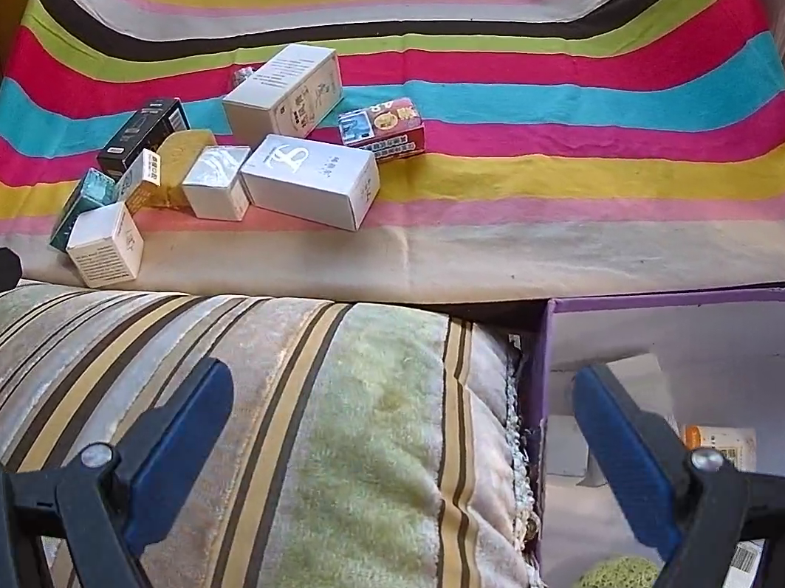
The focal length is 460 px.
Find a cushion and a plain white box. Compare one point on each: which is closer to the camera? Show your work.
Cushion: at (354, 519), depth ≈ 11.7 cm
Plain white box: at (325, 183), depth ≈ 27.8 cm
Depths: 11.7 < 27.8
Answer: cushion
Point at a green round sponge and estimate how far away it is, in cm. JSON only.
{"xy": [616, 576], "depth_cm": 21.6}
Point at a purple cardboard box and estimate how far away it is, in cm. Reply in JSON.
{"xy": [727, 356], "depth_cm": 30.8}
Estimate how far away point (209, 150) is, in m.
0.310
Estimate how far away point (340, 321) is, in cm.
21.4
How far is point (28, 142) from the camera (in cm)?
37.7
